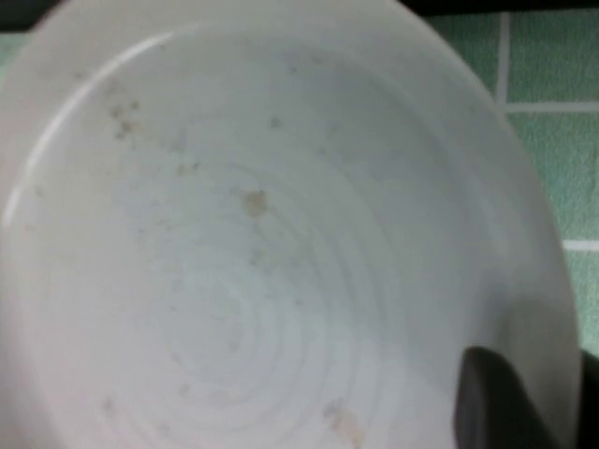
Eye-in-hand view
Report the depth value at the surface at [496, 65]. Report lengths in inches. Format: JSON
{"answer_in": 7.2}
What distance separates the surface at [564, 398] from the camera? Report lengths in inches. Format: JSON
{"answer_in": 4.1}
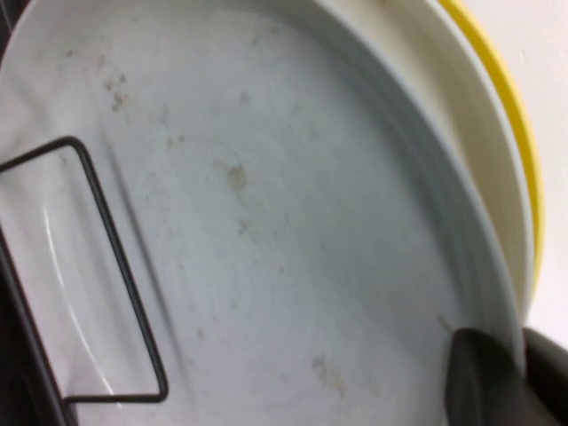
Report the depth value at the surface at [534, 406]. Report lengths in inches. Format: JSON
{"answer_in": 3.3}
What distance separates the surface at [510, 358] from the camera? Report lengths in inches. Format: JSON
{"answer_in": 3.9}
